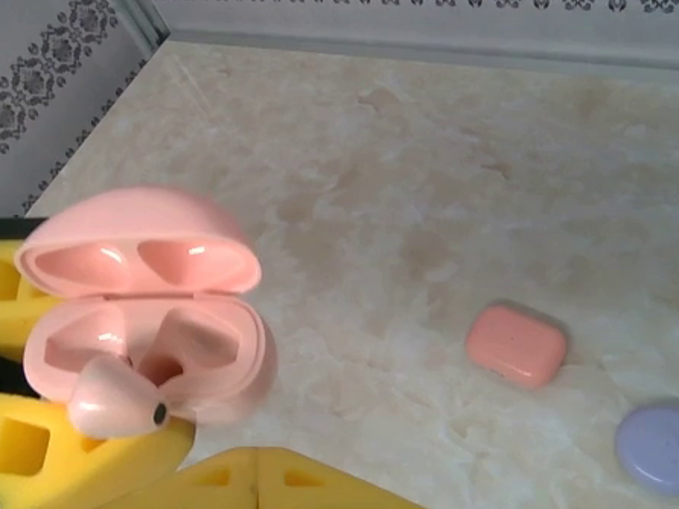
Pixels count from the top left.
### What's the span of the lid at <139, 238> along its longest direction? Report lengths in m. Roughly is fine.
0.04

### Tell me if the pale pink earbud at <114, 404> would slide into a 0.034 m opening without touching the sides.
yes

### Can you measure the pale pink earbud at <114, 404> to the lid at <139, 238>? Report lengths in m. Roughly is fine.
0.03

